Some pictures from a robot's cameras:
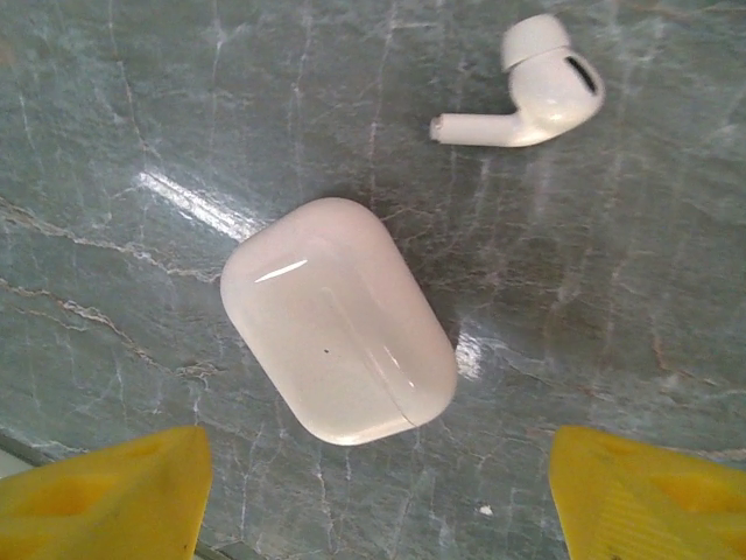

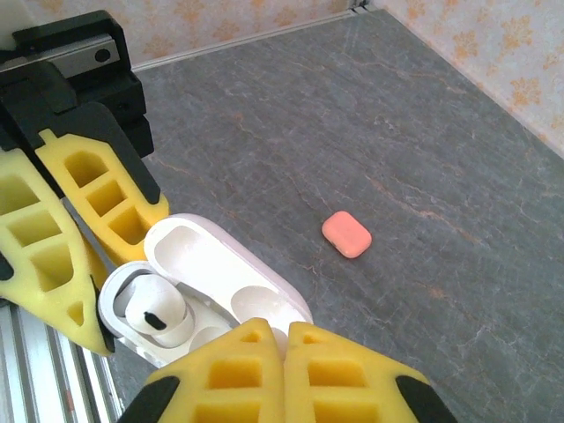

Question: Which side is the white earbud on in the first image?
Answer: Right

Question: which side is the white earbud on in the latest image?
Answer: Left

